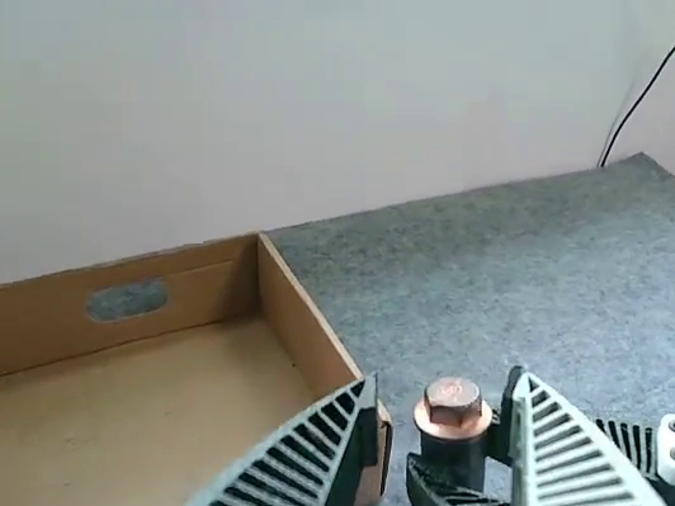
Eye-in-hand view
What's the spatial distance between the box at 150,367 and the bolt at 452,398? Tell me briefly.
Answer: ~29.3 cm
How far into the scene is the box, counting from the camera? Answer in a sentence.
Answer: It's 37.2 cm away.
Camera distance of the bolt at 452,398? Tell me briefly.
Answer: Around 13.9 cm.
